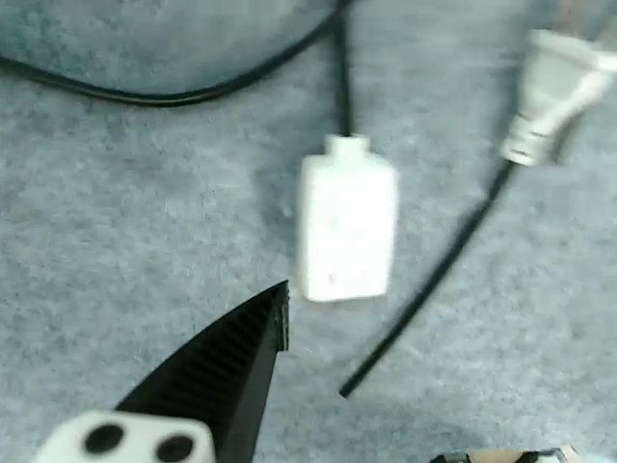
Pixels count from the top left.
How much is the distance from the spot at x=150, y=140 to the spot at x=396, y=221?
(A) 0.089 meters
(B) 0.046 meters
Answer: A
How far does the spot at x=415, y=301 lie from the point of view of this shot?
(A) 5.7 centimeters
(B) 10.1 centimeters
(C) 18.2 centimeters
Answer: C
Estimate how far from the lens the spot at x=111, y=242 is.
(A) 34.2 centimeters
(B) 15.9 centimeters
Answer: B
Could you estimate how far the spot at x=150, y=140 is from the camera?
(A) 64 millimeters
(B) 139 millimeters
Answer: B
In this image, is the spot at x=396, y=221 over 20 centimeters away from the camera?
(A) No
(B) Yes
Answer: A
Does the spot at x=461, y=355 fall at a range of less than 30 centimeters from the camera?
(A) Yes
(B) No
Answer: A
